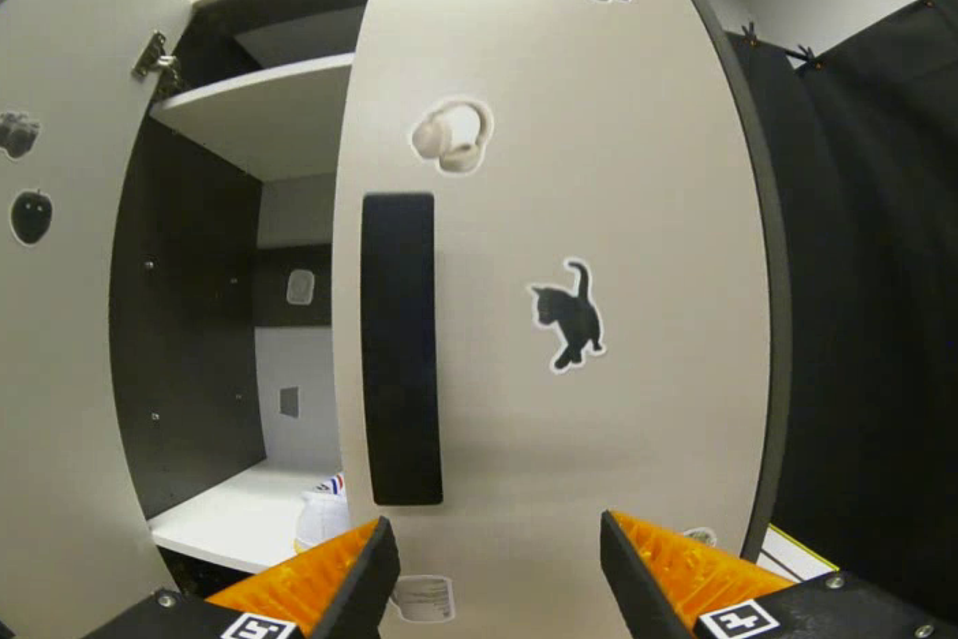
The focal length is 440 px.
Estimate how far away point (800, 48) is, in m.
0.750
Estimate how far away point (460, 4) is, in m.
0.217
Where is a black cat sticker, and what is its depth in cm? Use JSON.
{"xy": [568, 314], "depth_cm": 20.8}
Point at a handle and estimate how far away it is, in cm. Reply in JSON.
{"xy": [401, 350], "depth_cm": 16.0}
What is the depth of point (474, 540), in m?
0.197
